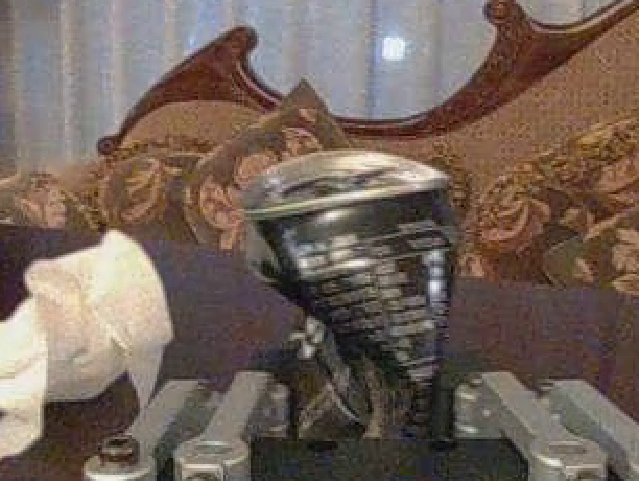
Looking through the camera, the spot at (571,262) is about 1.276 meters away.
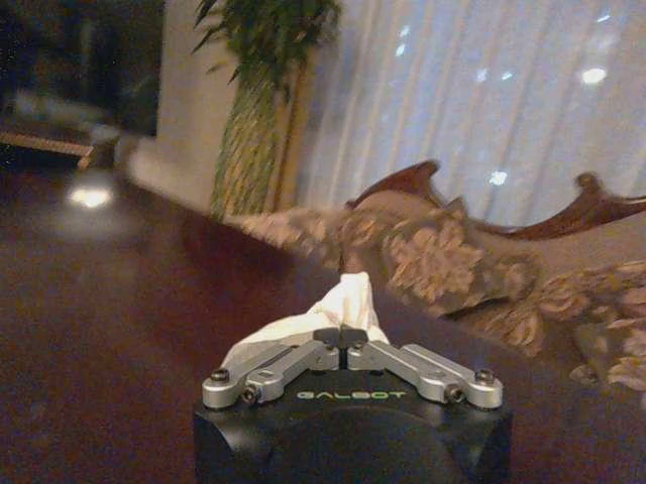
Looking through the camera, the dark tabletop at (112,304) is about 0.316 meters away.
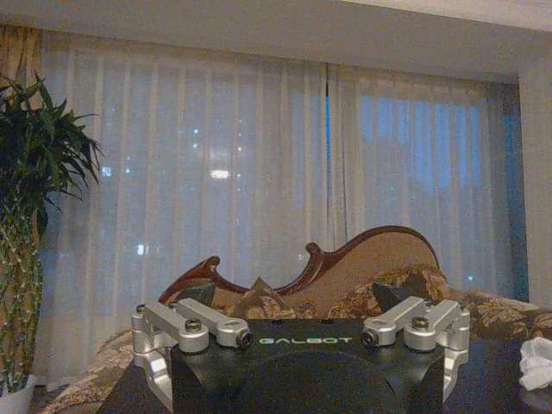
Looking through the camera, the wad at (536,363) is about 0.539 meters away.
